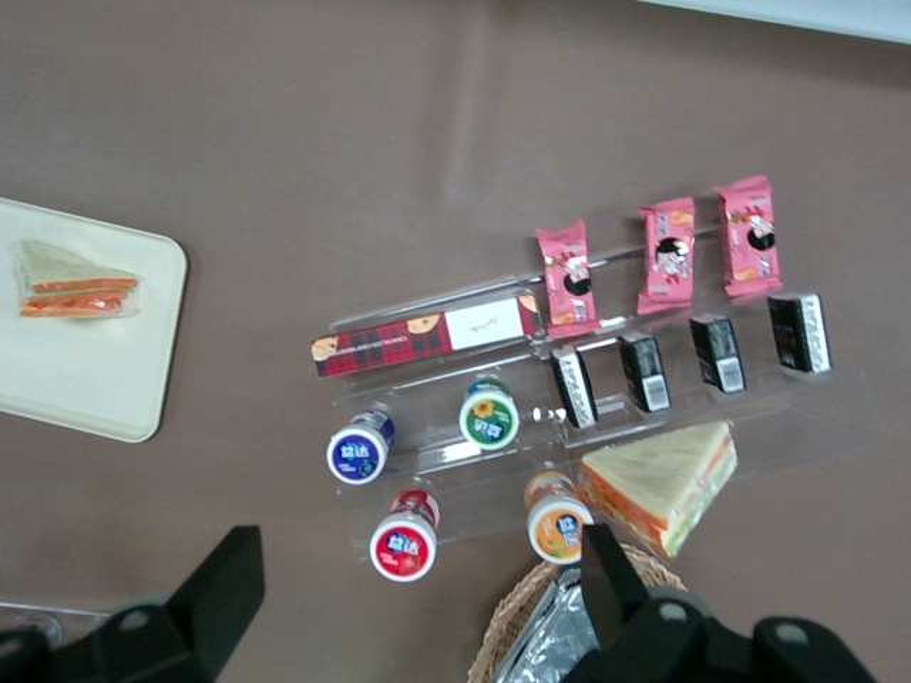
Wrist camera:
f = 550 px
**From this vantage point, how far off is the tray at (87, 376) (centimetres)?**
The camera is 69.8 cm from the tray at (87, 376).

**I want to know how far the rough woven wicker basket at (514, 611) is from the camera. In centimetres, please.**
64.5 cm from the camera.

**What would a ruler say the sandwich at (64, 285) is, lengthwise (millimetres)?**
It comes to about 140 mm.

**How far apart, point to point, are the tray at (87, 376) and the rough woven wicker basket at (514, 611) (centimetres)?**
61.1 cm or so.

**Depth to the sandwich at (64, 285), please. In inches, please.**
Roughly 26.3 in from the viewpoint.

